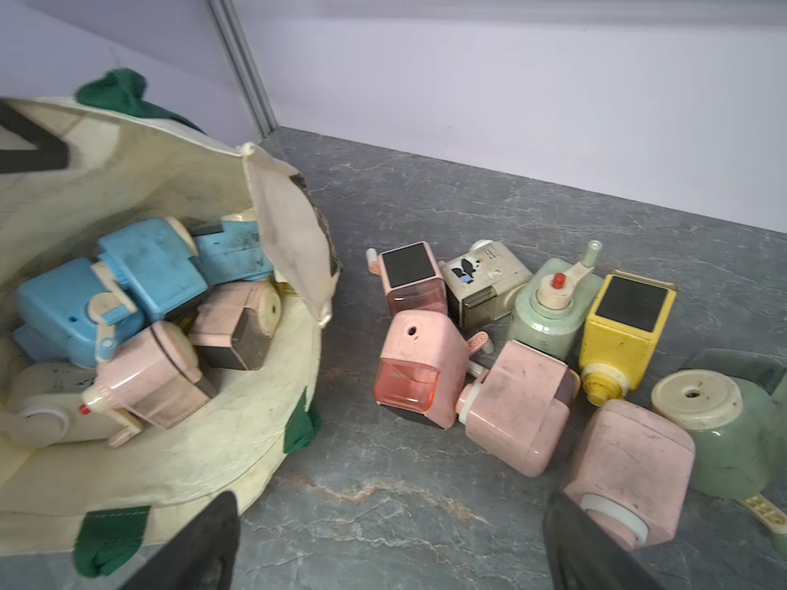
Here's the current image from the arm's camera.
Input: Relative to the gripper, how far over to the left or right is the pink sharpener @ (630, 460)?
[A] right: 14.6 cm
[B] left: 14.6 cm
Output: A
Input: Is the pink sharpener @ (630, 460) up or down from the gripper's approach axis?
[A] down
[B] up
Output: A
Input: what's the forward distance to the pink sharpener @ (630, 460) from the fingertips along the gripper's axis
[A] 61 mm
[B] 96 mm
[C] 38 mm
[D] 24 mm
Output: B
